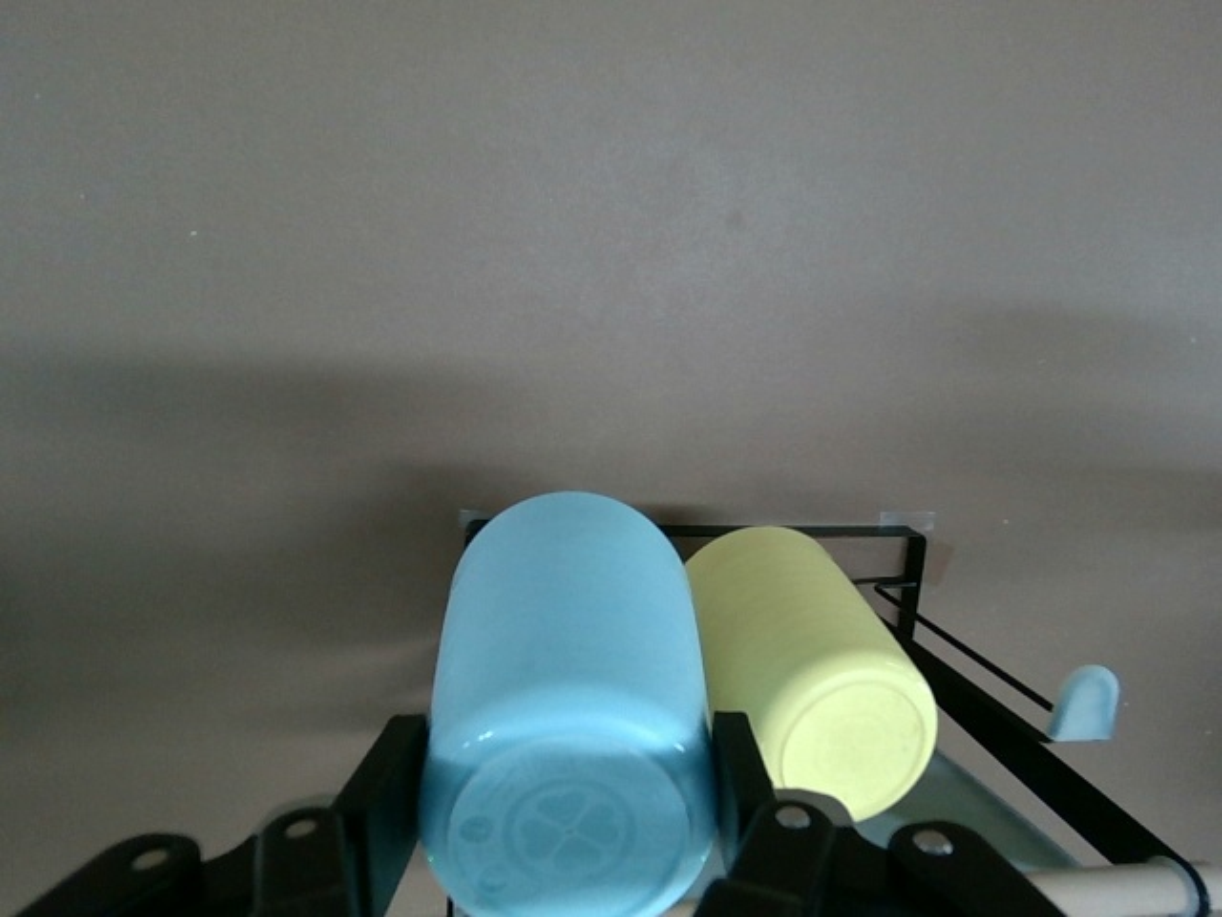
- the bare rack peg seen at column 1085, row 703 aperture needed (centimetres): 2
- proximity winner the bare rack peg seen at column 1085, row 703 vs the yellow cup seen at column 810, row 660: yellow cup
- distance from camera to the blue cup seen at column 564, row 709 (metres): 0.13
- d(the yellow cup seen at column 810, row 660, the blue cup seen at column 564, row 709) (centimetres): 10
